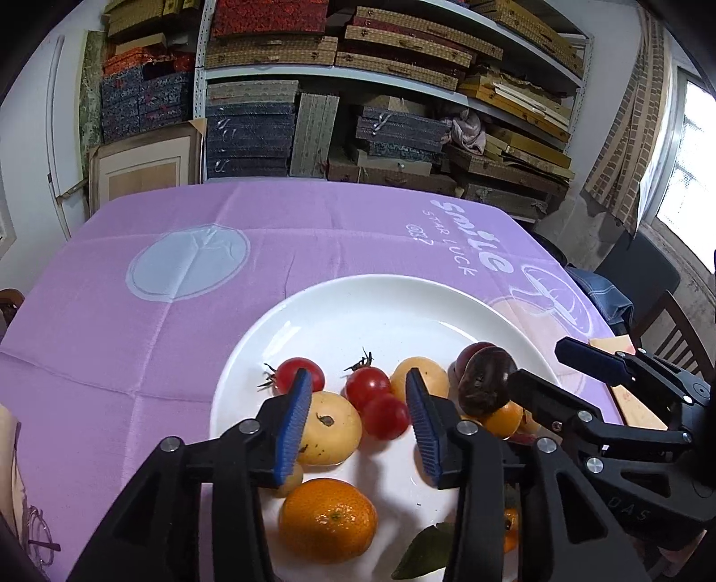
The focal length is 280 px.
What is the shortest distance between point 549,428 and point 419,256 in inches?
11.31

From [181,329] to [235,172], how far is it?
1.10 metres

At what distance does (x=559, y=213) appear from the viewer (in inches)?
51.89

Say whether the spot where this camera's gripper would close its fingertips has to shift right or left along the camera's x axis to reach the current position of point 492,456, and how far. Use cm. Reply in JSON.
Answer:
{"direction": "right", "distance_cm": 3.7}

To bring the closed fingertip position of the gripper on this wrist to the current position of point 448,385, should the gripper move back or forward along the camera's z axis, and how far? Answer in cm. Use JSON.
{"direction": "forward", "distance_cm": 4.8}

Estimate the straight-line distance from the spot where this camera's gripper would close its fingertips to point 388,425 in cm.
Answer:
4.0

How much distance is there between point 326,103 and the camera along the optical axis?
0.92m

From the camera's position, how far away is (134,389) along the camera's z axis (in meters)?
0.16

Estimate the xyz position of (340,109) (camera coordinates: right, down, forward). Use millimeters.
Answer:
(-88, -898, 1027)

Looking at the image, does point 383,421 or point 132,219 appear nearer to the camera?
point 383,421

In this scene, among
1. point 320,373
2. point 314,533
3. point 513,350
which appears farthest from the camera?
point 513,350

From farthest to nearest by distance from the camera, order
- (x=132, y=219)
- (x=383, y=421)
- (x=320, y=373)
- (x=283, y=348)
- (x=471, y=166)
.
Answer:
(x=471, y=166), (x=132, y=219), (x=283, y=348), (x=320, y=373), (x=383, y=421)

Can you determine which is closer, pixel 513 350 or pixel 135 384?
pixel 135 384

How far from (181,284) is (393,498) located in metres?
0.28

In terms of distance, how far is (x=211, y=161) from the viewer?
0.97m

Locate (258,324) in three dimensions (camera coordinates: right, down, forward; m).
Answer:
(-0.070, 0.013, 0.182)

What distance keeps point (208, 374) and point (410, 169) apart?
1.22 meters

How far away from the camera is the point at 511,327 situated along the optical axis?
8.82 inches

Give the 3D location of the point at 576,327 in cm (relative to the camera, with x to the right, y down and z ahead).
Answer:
(31.5, 3.2, 31.0)

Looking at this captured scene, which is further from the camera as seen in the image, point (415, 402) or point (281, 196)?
point (281, 196)

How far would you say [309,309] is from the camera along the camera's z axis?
0.21 m

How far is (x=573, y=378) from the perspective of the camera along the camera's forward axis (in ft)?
0.78

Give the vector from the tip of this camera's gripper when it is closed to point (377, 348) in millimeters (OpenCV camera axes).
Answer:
(14, 0, 93)

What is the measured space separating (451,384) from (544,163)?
1.45 metres

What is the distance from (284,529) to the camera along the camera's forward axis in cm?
9.1

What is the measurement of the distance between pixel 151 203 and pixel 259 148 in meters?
0.78

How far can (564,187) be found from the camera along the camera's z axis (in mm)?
1145
